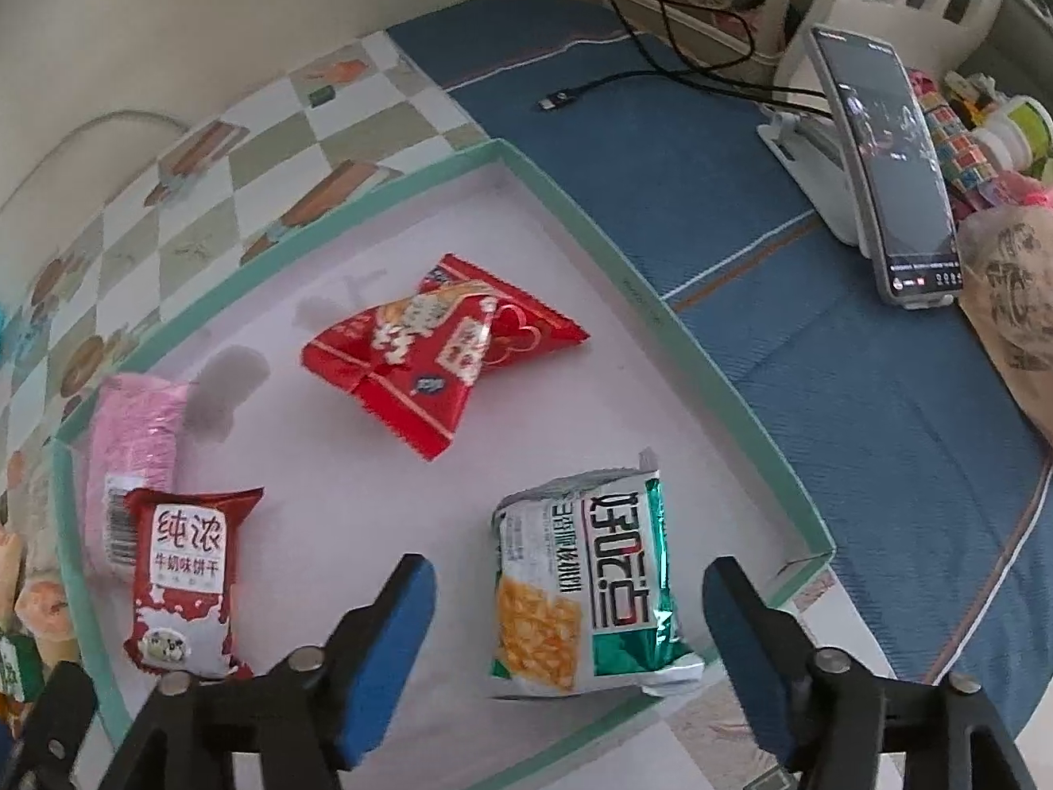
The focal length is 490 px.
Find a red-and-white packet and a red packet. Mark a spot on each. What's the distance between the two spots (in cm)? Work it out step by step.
Red-and-white packet: at (187, 533), depth ≈ 14.3 cm
Red packet: at (412, 358), depth ≈ 15.5 cm
Gap across the image ≈ 11.3 cm
Depth gap = 15.5 - 14.3 = 1.2 cm
Distance = √(gap across the image² + depth gap²) = √(11.3² + 1.2²) = 11.4 cm
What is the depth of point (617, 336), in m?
0.20
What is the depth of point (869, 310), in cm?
21.3
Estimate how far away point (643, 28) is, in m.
0.31
